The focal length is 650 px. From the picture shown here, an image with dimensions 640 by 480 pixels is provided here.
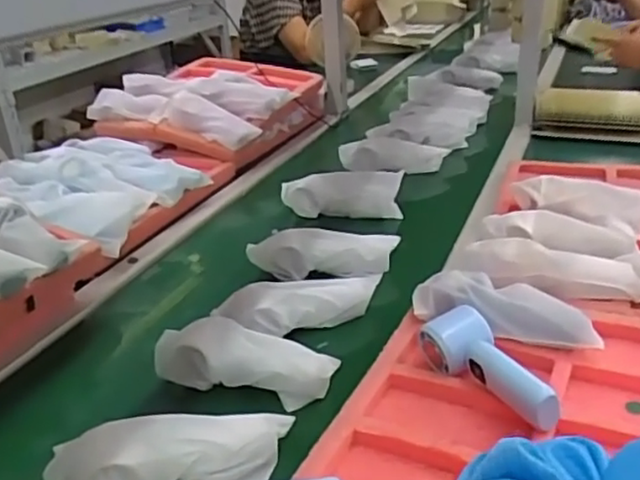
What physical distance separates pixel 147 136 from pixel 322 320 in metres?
0.681

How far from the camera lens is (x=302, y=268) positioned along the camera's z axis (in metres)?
0.848

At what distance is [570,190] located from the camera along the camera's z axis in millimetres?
878

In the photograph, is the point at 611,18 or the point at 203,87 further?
the point at 611,18

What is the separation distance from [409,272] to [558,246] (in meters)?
0.334

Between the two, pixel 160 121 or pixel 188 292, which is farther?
pixel 160 121

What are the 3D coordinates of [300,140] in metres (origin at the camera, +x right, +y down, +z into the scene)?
(-0.043, -0.215, 1.396)

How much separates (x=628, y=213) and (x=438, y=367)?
1.300ft

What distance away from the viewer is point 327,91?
5.455 feet

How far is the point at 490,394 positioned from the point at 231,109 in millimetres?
820

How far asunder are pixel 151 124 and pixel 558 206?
76.5 cm

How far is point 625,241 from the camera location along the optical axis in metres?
0.767

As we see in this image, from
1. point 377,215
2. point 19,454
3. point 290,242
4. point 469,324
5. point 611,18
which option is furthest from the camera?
point 611,18

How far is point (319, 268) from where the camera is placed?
85.7 cm

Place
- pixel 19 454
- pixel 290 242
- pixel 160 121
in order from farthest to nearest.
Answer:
pixel 160 121
pixel 290 242
pixel 19 454

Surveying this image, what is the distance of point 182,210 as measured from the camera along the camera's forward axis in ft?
3.482

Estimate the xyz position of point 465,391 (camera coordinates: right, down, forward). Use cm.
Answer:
(13.4, 14.0, 59.6)

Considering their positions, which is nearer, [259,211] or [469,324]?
[469,324]

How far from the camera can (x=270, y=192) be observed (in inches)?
50.40

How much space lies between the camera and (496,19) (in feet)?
7.424

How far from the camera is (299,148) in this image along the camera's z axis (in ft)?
4.526

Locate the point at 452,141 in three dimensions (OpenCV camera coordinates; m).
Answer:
(0.264, -0.197, 1.290)

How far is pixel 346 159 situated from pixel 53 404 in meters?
0.656
